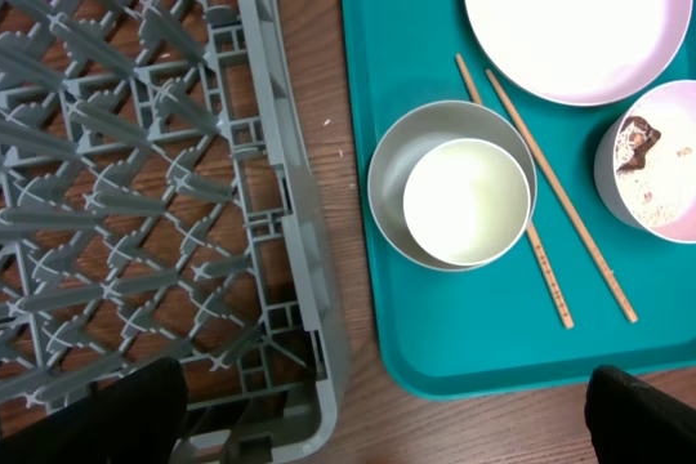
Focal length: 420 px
Query: Drag the teal tray near [473, 339] horizontally toward the nearest side edge of the frame. Which of its sides is at the front, right or left?
Result: right
Query: In a left-to-right mirrored copy of this picture, which half holds the white plate near [583, 50]: right or left?
Result: left
